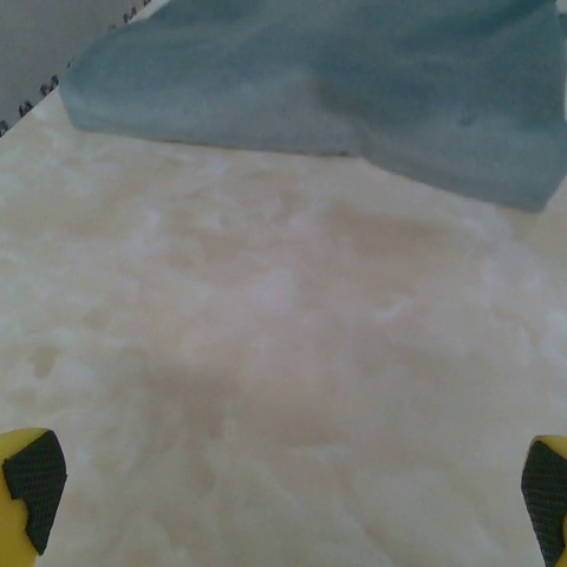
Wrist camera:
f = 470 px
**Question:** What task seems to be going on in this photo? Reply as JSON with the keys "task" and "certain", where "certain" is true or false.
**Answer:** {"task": "handling or folding a piece of cloth on a flat surface", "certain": false}

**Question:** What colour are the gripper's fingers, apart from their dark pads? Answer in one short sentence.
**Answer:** The gripper's fingers are yellow.

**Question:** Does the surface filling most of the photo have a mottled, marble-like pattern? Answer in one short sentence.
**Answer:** Yes, it has a mottled, marble-like pattern.

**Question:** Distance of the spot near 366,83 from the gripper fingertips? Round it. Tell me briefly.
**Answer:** About 18 cm straight-line.

